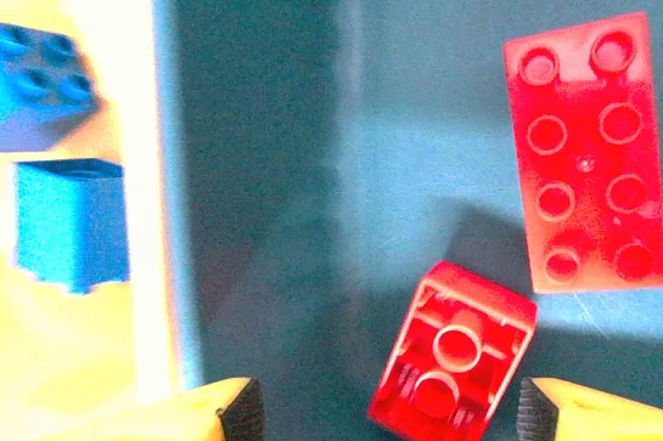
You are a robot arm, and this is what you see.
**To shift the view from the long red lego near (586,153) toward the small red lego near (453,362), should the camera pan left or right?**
left

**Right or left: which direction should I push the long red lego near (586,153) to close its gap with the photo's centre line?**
left

